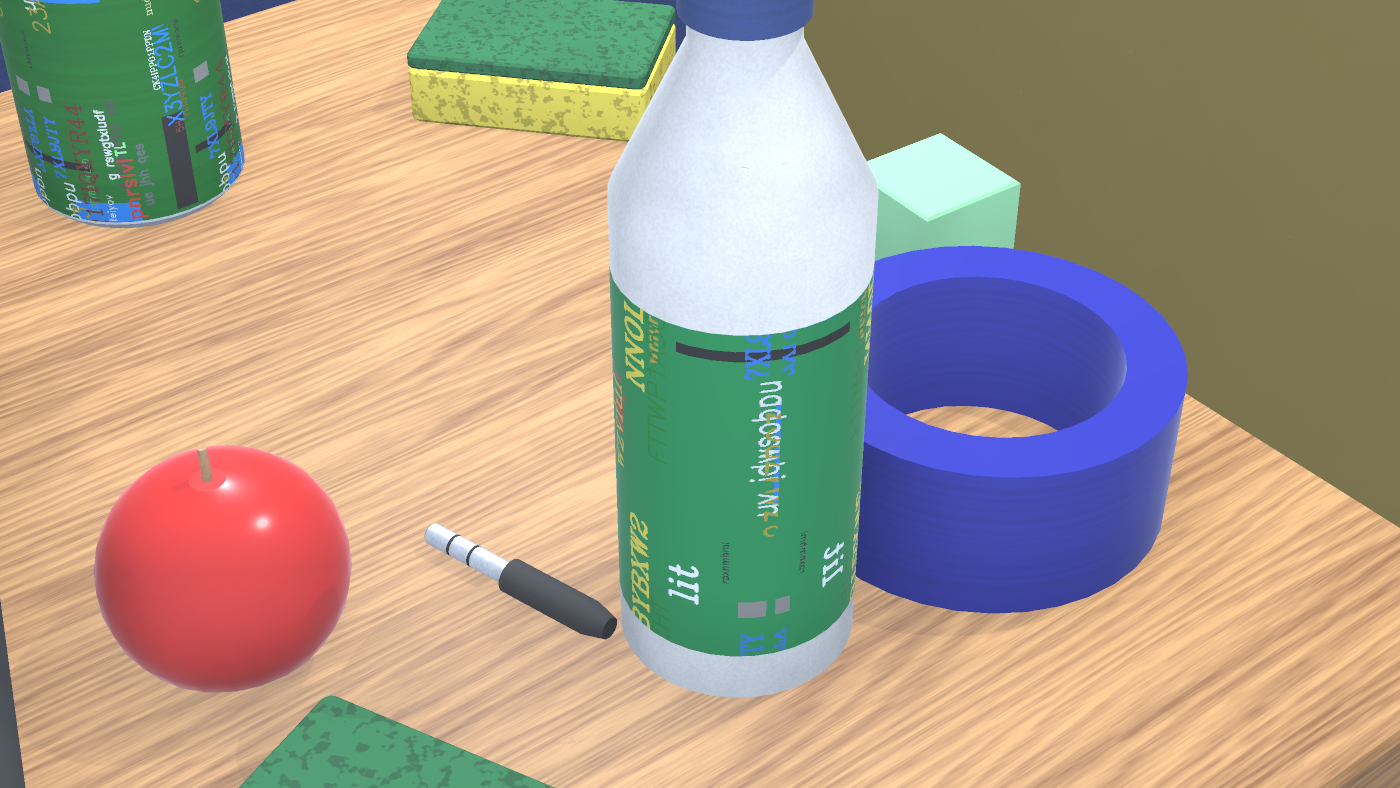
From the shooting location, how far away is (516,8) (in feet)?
2.56

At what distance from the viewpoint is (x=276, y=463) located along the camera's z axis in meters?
0.52

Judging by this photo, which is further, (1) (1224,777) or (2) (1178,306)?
(2) (1178,306)

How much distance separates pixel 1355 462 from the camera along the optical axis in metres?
0.85

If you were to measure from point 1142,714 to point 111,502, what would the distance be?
0.975 feet

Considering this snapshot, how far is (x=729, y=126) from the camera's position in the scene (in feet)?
1.45

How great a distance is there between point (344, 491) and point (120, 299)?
13.2cm

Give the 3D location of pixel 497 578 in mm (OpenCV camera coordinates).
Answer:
(-56, 51, 559)

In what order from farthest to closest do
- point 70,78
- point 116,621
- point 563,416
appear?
point 70,78
point 563,416
point 116,621

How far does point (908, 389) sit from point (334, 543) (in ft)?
0.63

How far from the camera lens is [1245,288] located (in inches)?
34.15

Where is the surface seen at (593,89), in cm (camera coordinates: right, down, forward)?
(-3.9, -11.1, 74.4)

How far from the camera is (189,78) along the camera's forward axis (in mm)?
686

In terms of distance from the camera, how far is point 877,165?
666mm

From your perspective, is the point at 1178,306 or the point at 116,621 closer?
the point at 116,621

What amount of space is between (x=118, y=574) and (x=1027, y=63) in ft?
1.80

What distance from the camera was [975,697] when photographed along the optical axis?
0.53 metres
